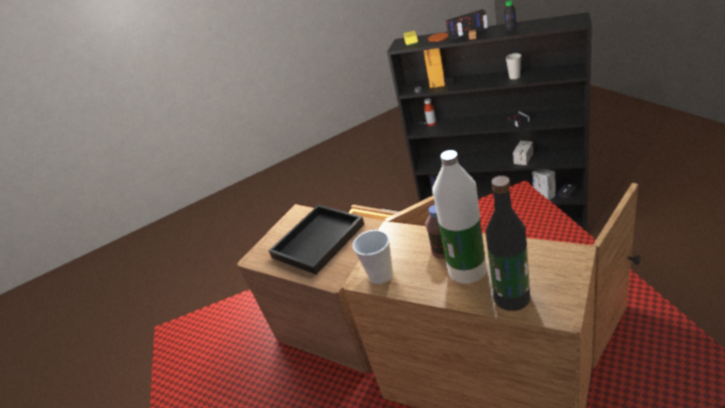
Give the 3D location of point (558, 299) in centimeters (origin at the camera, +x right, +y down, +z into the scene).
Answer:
(40.3, 19.7, 102.9)

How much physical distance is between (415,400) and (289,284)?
0.474 metres

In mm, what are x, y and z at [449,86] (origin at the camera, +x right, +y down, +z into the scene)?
(434, -583, 2525)

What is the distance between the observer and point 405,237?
130.4 cm

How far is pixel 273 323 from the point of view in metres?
1.671

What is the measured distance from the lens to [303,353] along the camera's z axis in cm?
167.4

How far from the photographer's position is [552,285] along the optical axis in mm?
1062

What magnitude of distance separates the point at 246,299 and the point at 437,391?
0.911 meters

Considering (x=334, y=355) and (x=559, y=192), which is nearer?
(x=334, y=355)

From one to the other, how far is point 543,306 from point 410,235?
39.4 centimetres

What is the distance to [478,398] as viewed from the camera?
1247 mm

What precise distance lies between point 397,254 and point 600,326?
0.576 metres

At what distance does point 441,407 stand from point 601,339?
18.67 inches

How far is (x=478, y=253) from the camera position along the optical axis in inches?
42.76

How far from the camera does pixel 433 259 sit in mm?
1213

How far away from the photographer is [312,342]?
160.7cm

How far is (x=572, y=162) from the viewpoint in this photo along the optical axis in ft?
8.433

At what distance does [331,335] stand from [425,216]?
452 millimetres

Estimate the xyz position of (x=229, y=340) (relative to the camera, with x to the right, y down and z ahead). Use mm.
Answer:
(-469, 482, 1804)
